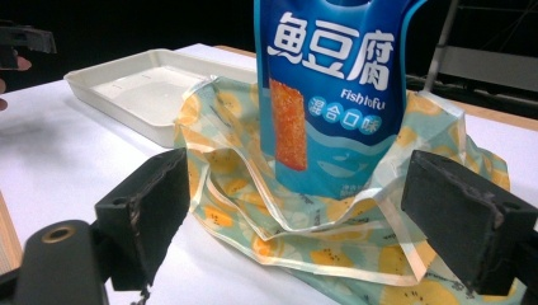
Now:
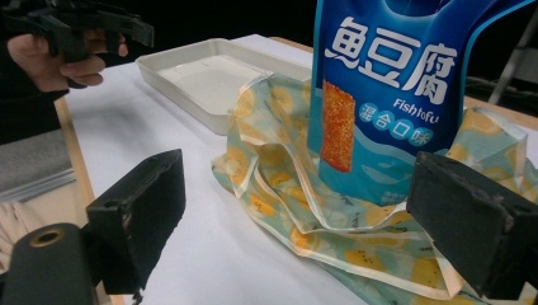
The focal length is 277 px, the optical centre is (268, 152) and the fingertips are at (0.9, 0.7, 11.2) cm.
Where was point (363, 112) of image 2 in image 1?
[312, 106]
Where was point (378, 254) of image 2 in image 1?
[344, 250]
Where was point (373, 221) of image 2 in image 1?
[335, 216]
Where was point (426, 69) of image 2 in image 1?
[368, 56]
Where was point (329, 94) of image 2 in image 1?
[276, 92]
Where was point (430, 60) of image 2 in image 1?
[370, 48]
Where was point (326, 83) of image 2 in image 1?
[272, 81]
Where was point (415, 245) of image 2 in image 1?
[379, 235]
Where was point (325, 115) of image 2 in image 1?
[275, 114]
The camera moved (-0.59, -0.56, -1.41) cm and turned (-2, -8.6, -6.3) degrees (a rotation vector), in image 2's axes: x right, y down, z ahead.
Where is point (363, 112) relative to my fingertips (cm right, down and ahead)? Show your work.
Same point in image 1: (312, 106)
Lens distortion: small
Without the rotation = (312, 106) rotated by (2, 8.6, 6.3) degrees = (362, 102)
Shift in y = 102 - 112 = -10 px
Pixels from centre = 102 - 152 = -50 px
Depth = (focal length · move down - pixels from centre · move ahead) / shift = (277 · (-0.56) - (-50) · (-1.41)) / (-10) = (-155.12 - 70.5) / (-10) = -225.62 / (-10) = 22.6 cm
Right of the camera = (x - centre x) · depth / focal length = (363 - 268) · 22.6 / 277 = 7.8 cm
Down from the camera = (y - centre y) · depth / focal length = (112 - 152) · 22.6 / 277 = -3.3 cm
Offset = (right, down, depth) - fingertips = (7.8, -3.3, 22.6) - (0.9, 0.7, 11.2) = (6.9, -4.0, 11.4) cm
Between the fingers? no
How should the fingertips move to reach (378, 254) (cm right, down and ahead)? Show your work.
Same point in image 1: (344, 250)
Lens distortion: small
Without the rotation = (344, 250) rotated by (2, 8.6, 6.3) degrees = (378, 254)
Shift in x = 378 - 378 = 0 px, too small to triangulate
Depth by eye ≈ 20.3 cm
Right of the camera = (x - centre x) · depth / focal length = (378 - 268) · 20.3 / 277 = 8.1 cm
Down from the camera = (y - centre y) · depth / focal length = (254 - 152) · 20.3 / 277 = 7.5 cm
Offset = (right, down, depth) - fingertips = (8.1, 7.5, 20.3) - (0.9, 0.7, 11.2) = (7.2, 6.8, 9.1) cm
Between the fingers? no
